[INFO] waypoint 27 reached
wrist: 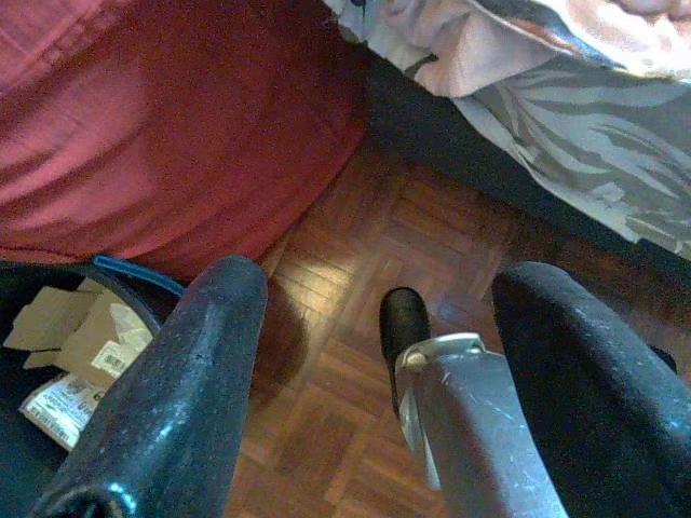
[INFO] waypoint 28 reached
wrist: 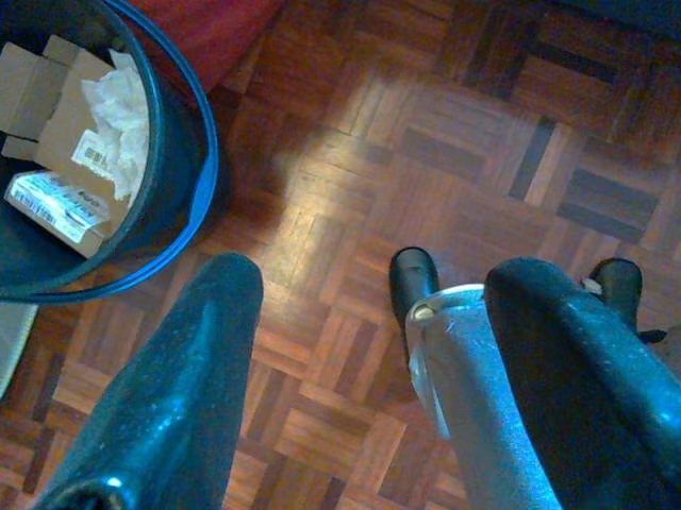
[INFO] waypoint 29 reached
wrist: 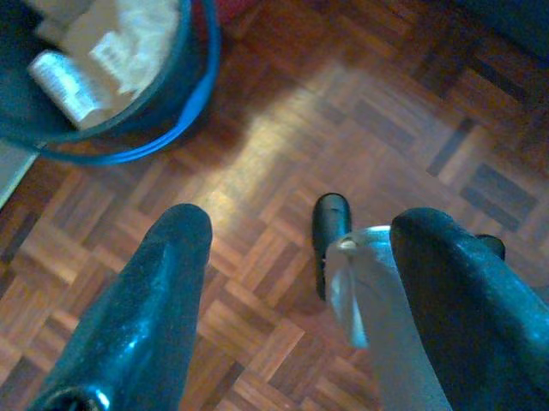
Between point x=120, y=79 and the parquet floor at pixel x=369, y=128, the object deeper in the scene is the parquet floor at pixel x=369, y=128.
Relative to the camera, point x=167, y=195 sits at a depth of sixty-five centimetres.
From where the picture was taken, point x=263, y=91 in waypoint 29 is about sixty-four centimetres away.
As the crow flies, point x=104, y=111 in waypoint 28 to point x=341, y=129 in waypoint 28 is thirty-one centimetres.
